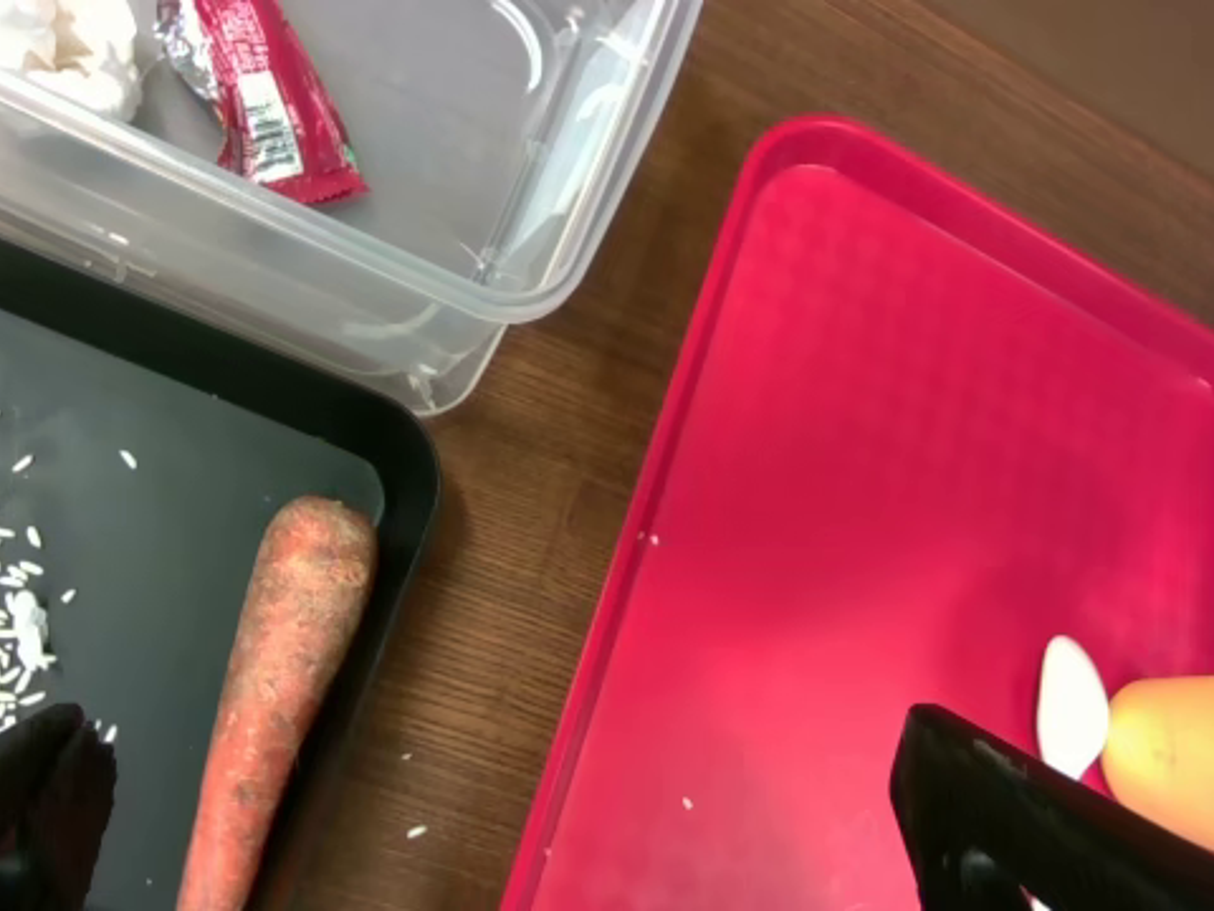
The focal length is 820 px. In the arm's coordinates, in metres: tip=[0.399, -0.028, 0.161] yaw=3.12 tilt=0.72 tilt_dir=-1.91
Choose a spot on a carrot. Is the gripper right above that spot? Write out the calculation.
Carrot: pixel (279, 684)
Going straight down, the gripper lands at: (351, 680)
Gap right in the picture ≈ -0.020 m
Gap up in the picture ≈ 0.000 m
Picture right, in the arm's axes = (cos(yaw), sin(yaw)) = (cos(3.12), sin(3.12)) = (-1.000, 0.022)
Picture up, in the arm's axes = (-sin(yaw), cos(yaw)) = (-0.022, -1.000)
Move = gap right × picture right + gap up × picture up = -0.020 × (-1.000, 0.022) + 0.000 × (-0.022, -1.000) = (0.020, 0.000) m
New position = tip + move = (0.399, -0.028) + (0.020, 0.000) = (0.419, -0.028) m
Length of the move = √(0.020² + 0.000²) = 0.02000 m
Lined up (within 0.02 m)? 0.02000 ≥ 0.02, so no
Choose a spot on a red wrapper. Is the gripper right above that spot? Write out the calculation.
Red wrapper: pixel (261, 102)
Going straight down, the gripper lands at: (351, 680)
Gap right in the picture ≈ -0.039 m
Gap up in the picture ≈ 0.183 m
Picture right, in the arm's axes = (cos(yaw), sin(yaw)) = (cos(3.12), sin(3.12)) = (-1.000, 0.022)
Picture up, in the arm's axes = (-sin(yaw), cos(yaw)) = (-0.022, -1.000)
Move = gap right × picture right + gap up × picture up = -0.039 × (-1.000, 0.022) + 0.183 × (-0.022, -1.000) = (0.035, -0.184) m
New position = tip + move = (0.399, -0.028) + (0.035, -0.184) = (0.434, -0.212) m
Length of the move = √(0.035² + (-0.184)²) = 0.187 m
Lined up (within 0.02 m)? 0.187 ≥ 0.02, so no
